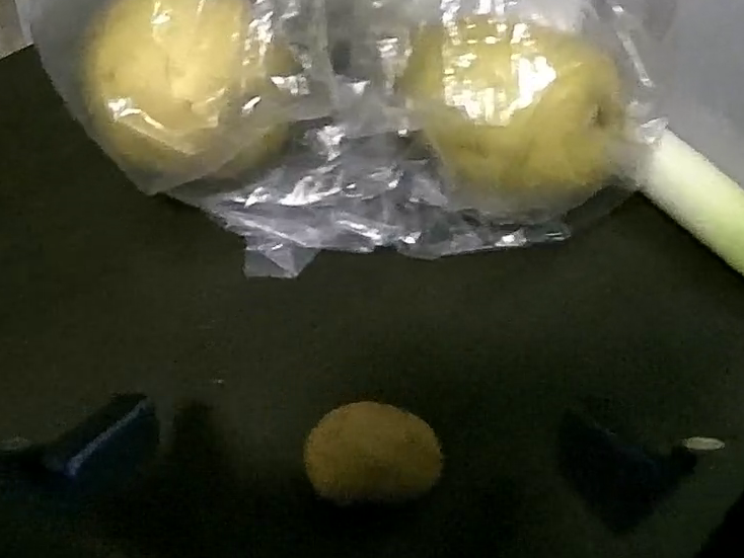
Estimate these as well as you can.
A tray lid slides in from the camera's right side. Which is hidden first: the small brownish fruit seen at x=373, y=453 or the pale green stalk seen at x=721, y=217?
the pale green stalk
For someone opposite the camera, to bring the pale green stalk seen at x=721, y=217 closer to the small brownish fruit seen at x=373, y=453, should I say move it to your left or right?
right
